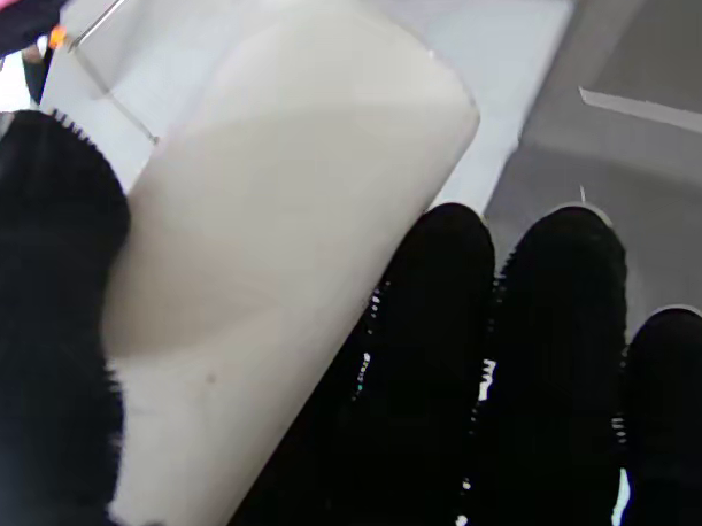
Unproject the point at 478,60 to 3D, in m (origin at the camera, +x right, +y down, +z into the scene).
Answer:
(0.119, -0.189, 0.603)

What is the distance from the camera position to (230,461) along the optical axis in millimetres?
91

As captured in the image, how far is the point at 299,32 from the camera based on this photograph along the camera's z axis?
0.292 ft

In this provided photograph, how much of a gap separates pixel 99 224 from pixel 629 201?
451mm

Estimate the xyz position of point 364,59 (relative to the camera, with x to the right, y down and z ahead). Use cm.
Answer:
(0.2, -2.8, 8.8)

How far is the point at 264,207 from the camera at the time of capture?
87 millimetres

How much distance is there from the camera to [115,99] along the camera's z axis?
927 millimetres

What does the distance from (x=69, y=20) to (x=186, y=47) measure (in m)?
0.238

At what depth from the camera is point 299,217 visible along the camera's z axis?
0.087 metres

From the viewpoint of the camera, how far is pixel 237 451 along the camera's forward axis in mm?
91

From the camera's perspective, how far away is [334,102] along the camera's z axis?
3.43 inches

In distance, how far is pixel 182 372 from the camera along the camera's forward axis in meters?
0.087

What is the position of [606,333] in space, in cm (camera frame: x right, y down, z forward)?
(4.1, 1.1, 10.1)

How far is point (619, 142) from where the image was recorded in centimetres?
48.2

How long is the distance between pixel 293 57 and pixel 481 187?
48.3 cm

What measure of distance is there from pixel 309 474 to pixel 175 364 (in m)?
0.034

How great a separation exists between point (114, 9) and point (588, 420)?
1.008 metres

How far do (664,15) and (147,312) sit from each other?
514 millimetres
